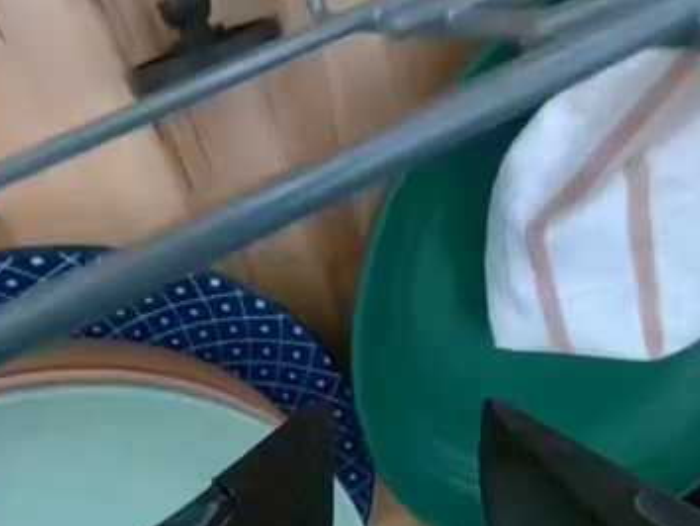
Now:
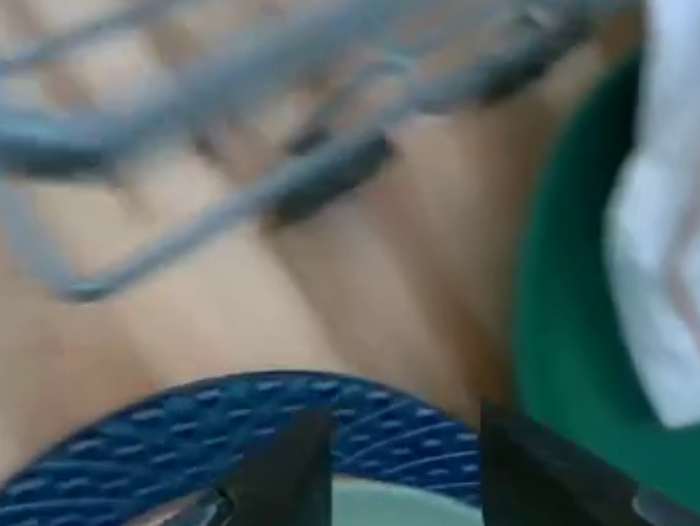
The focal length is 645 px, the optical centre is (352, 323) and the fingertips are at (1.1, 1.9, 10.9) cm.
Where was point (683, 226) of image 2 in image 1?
[564, 191]
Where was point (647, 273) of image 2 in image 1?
[515, 223]
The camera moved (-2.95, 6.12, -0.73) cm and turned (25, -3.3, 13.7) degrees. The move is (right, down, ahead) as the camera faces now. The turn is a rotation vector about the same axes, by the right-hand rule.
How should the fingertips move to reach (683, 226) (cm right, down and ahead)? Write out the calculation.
In image 1: (564, 191)
Lens distortion: small
With the camera's turn undone = (564, 191) rotated by (-25, 3.3, -13.7) degrees = (600, 422)
Shift in y = 422 - 226 = 196 px
Pixels from centre = 422 - 323 = 99 px
Depth = (focal length * move down - pixels from centre * move ahead) / shift = (645 * 6.12 - 99 * (-0.73)) / 196 = (3947.4 - (-72.27)) / 196 = 4019.67 / 196 = 20.5 cm
Right of the camera = (x - centre x) * depth / focal length = (683 - 352) * 20.5 / 645 = 10.5 cm
Down from the camera = (y - centre y) * depth / focal length = (226 - 323) * 20.5 / 645 = -3.1 cm
From the fingertips = (right, down, depth) - fingertips = (10.5, -3.1, 20.5) - (1.1, 1.9, 10.9) = (9.4, -5.0, 9.6) cm
If I closed now, would that point be between the fingertips? no
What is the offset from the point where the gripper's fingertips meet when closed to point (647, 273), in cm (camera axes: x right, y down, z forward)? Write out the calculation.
In image 1: (515, 223)
Lens distortion: small
With the camera's turn undone = (515, 223) rotated by (-25, 3.3, -13.7) degrees = (563, 465)
Shift in y = 465 - 273 = 192 px
Pixels from centre = 465 - 323 = 142 px
Depth = (focal length * move down - pixels from centre * move ahead) / shift = (645 * 6.12 - 142 * (-0.73)) / 192 = (3947.4 - (-103.66)) / 192 = 4051.06 / 192 = 21.1 cm
Right of the camera = (x - centre x) * depth / focal length = (647 - 352) * 21.1 / 645 = 9.7 cm
Down from the camera = (y - centre y) * depth / focal length = (273 - 323) * 21.1 / 645 = -1.6 cm
From the fingertips = (right, down, depth) - fingertips = (9.7, -1.6, 21.1) - (1.1, 1.9, 10.9) = (8.6, -3.5, 10.2) cm
If I closed now, would that point be between the fingertips? no
